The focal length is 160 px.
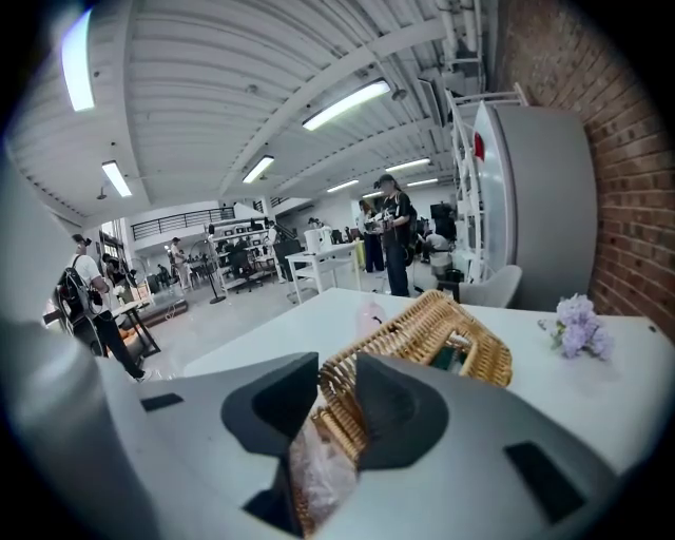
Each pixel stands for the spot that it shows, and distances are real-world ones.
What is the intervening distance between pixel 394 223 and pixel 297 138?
2.555 metres

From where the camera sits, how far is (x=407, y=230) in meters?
1.703

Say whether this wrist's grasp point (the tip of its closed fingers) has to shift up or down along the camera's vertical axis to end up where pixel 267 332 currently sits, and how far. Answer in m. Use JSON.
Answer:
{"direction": "down", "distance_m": 0.136}

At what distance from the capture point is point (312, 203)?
4778 mm

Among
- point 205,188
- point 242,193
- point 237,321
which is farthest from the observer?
point 242,193

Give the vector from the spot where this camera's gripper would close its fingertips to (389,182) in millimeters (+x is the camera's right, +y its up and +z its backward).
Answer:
(607, 1084, -1566)

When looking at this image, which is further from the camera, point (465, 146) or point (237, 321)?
point (237, 321)

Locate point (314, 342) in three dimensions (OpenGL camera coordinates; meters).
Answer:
(-0.060, -0.182, -0.386)

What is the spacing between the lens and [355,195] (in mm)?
4601

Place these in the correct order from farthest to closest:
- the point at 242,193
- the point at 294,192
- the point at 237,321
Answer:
the point at 294,192 → the point at 242,193 → the point at 237,321

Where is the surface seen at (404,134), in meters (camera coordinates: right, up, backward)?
(1.354, 2.802, -2.527)

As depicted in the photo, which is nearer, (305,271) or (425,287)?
(305,271)

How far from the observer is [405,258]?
1787 mm

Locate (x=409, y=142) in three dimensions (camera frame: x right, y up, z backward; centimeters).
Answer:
(168.1, 302.4, -296.5)

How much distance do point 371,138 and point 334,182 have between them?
1931mm

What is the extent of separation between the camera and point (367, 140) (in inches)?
111.13

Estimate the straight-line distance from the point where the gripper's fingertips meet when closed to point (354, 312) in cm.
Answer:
40.6

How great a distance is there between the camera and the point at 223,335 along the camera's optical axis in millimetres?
1851

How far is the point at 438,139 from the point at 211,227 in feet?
18.842

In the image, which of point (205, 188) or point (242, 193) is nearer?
point (205, 188)

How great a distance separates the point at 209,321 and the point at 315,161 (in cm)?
427.7

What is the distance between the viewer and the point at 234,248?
11.967 ft

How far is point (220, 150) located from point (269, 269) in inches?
114.30

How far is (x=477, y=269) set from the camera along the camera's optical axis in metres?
1.041

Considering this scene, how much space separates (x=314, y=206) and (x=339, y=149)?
1.942 m

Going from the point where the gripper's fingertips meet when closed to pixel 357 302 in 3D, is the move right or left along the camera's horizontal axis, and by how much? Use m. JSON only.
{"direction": "right", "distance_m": 0.075}

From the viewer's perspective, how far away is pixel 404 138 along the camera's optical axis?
9.180ft
